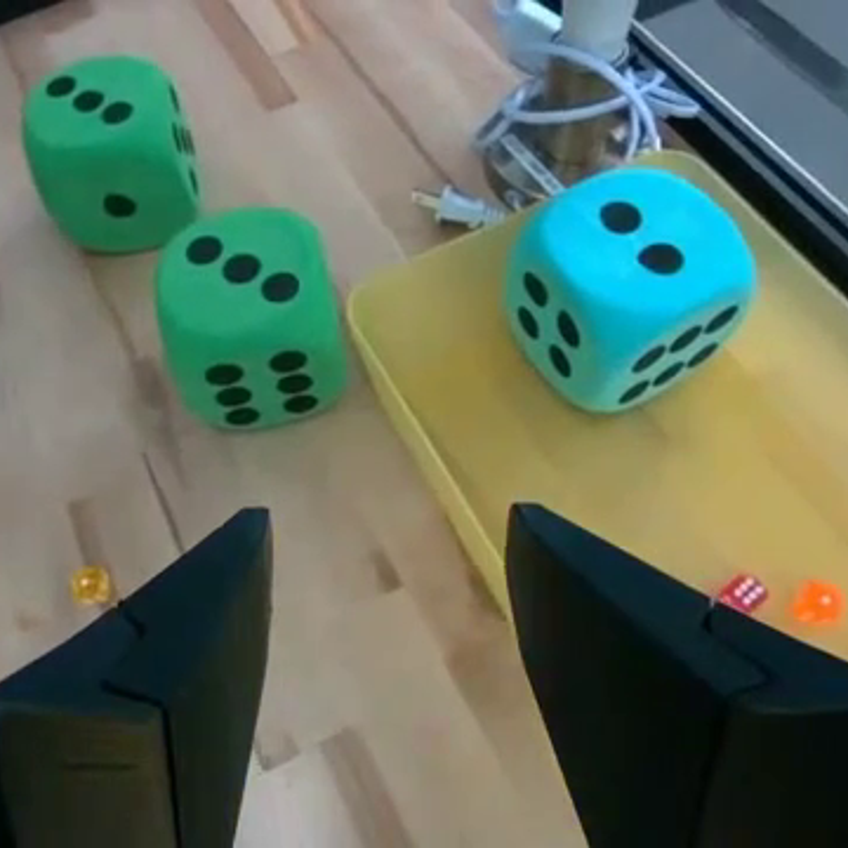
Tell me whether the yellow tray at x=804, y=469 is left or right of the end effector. Right.
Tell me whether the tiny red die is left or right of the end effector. Right.
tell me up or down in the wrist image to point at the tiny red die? Down.
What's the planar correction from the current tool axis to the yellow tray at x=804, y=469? Right: 20.8 cm and down: 9.0 cm.
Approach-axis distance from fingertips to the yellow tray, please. Approximately 23.0 cm.
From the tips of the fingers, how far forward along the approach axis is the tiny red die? Approximately 18.6 cm.
